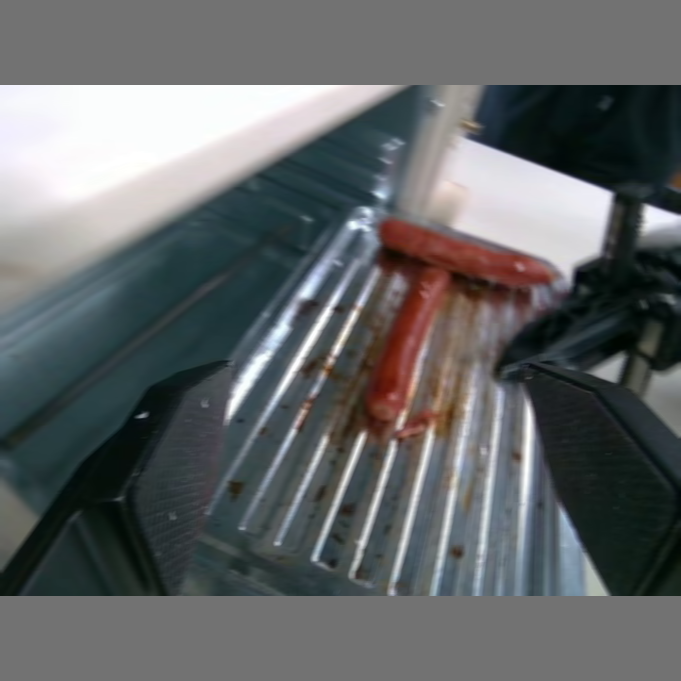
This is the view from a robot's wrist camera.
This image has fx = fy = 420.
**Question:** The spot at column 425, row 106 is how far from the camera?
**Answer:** About 0.239 m.

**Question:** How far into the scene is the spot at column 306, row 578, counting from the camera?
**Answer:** About 0.144 m.

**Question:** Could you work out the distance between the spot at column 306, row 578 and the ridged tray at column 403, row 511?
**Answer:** About 0.046 m.

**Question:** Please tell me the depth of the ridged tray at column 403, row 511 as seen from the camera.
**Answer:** About 0.167 m.

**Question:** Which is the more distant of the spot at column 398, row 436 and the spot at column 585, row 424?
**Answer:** The spot at column 398, row 436.

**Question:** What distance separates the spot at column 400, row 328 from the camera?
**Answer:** About 0.210 m.

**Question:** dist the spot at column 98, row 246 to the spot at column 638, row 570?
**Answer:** About 0.097 m.

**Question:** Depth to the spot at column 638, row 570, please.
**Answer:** About 0.063 m.

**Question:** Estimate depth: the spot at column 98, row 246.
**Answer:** About 0.066 m.

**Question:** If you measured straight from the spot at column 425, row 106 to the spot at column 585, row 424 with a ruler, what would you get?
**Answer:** About 0.222 m.

